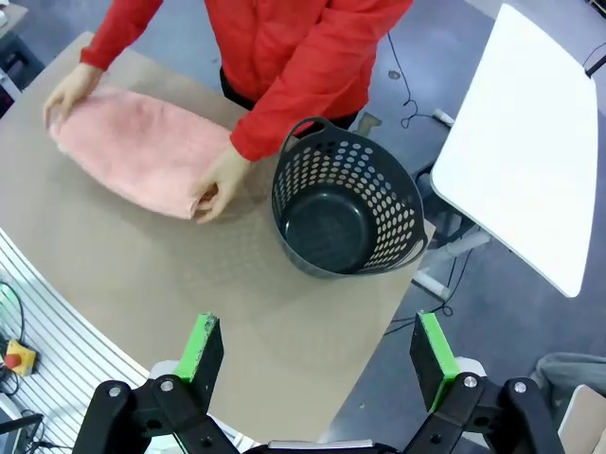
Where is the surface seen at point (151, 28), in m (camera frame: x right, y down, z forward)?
(-1.053, -1.404, 1.891)

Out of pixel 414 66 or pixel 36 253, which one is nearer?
pixel 36 253

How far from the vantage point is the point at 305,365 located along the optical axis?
64.4 centimetres

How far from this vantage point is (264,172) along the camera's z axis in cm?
74.1

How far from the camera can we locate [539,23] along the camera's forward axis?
7.224ft

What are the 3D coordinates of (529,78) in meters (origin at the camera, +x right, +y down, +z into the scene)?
(0.845, -0.582, 0.992)

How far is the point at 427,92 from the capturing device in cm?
201.2

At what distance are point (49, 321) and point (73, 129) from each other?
50.6 cm

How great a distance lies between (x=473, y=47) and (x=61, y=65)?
274.4 centimetres

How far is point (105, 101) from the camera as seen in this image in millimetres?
636

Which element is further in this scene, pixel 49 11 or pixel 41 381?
pixel 49 11

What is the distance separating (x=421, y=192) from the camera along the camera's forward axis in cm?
170.6

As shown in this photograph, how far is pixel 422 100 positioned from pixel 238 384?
1.989 meters

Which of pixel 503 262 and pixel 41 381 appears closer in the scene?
pixel 41 381

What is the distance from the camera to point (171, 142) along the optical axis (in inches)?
27.00

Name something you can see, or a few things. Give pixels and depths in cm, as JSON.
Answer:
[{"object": "towel", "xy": [137, 152], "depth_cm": 66.0}, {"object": "basket", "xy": [343, 202], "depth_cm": 72.5}]

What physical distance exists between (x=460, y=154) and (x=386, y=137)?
108.5cm

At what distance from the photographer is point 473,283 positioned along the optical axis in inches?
66.85
